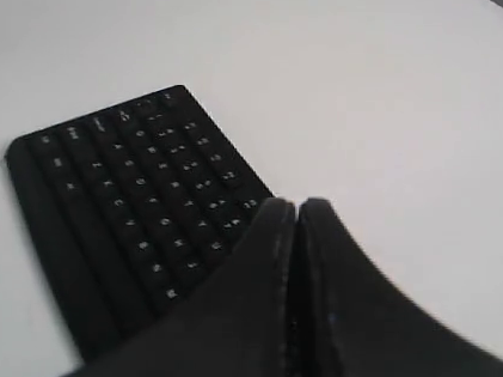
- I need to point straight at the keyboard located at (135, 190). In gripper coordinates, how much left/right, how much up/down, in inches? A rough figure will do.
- Move 4 in left and 5 in down.
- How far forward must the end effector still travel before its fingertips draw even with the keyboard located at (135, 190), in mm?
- Approximately 252 mm.
